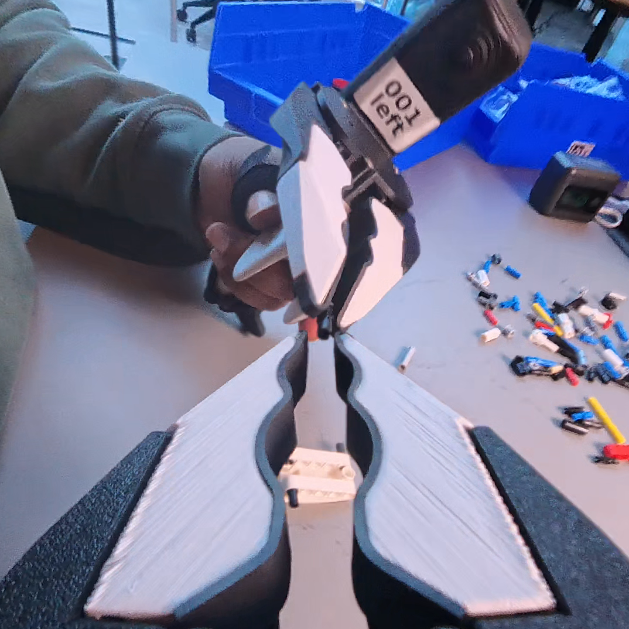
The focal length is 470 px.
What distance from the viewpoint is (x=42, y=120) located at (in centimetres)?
33.7

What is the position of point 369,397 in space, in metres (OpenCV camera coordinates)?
(0.013, 0.019, 0.104)

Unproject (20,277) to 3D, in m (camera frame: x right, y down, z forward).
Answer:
(-0.171, -0.019, 0.287)

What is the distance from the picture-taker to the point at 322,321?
0.522ft

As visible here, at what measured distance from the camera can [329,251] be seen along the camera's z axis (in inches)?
6.59

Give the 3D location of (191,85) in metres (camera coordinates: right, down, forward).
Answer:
(-0.148, -0.271, 0.630)

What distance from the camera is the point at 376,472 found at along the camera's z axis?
8.6cm

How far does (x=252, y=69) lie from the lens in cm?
58.4

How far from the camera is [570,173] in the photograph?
0.538 m

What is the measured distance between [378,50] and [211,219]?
51.5cm

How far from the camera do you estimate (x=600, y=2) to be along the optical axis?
9.699 ft

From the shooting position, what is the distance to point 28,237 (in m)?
0.349

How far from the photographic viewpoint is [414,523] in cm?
7.1
